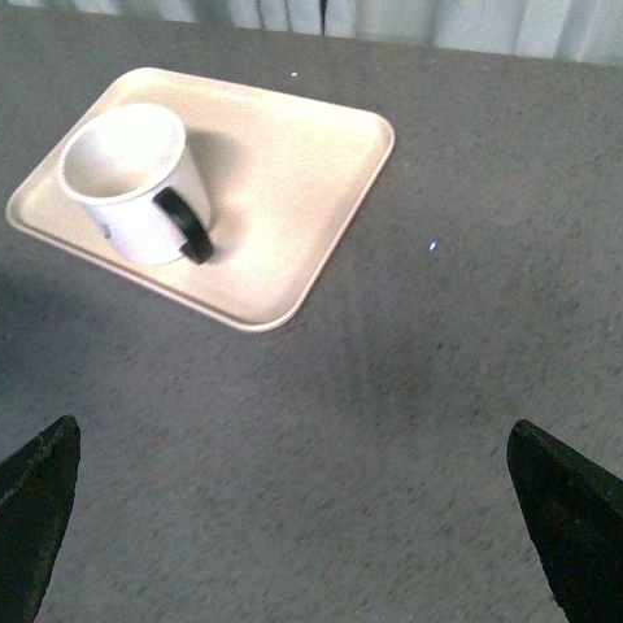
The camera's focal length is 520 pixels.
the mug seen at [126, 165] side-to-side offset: left 4.2 in
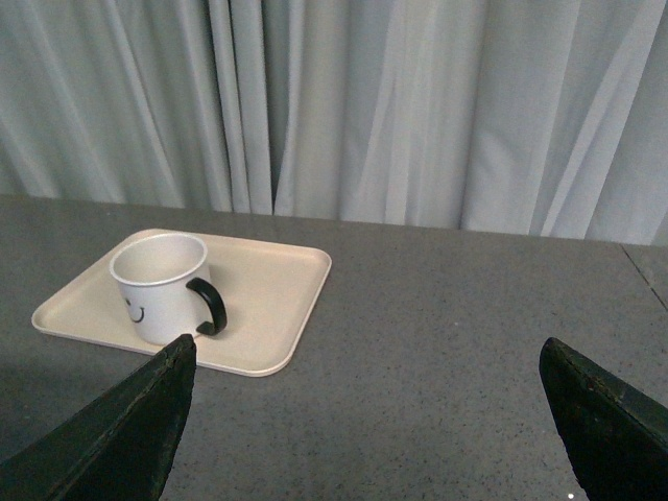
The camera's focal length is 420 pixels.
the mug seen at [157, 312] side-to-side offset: left 7.2 in
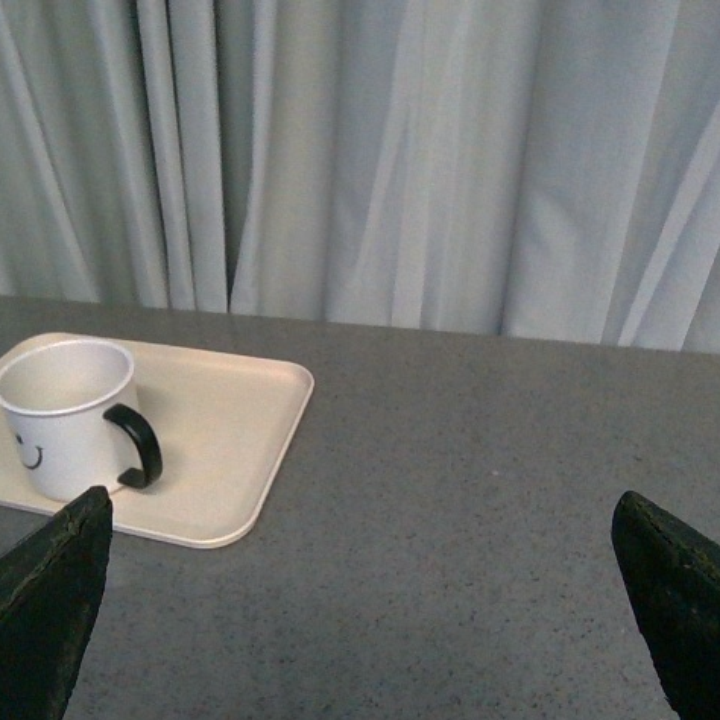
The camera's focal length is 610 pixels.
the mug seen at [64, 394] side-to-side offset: left 7.8 in
